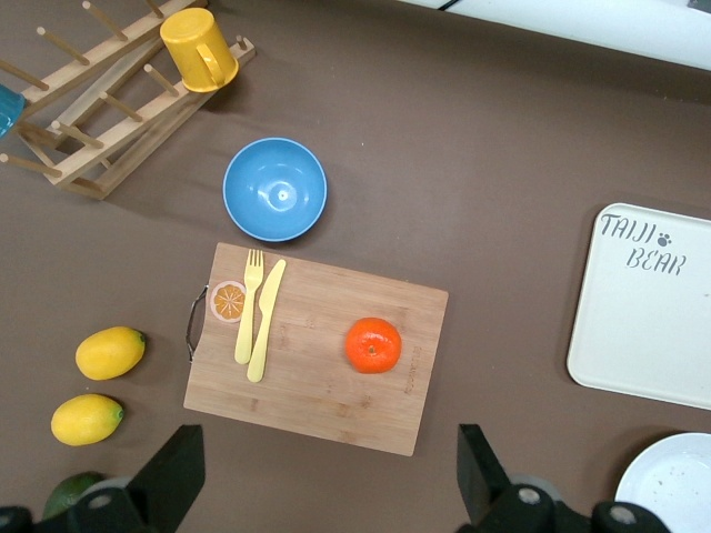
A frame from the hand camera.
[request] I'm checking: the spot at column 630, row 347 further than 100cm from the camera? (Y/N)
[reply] N
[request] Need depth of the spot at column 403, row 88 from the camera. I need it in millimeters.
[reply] 613mm
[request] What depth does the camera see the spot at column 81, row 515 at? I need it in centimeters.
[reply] 9.9cm
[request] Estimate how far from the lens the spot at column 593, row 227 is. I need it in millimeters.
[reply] 615mm
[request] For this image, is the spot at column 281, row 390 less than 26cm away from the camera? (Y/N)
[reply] N
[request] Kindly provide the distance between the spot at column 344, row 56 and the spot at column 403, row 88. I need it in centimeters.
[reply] 9.6cm
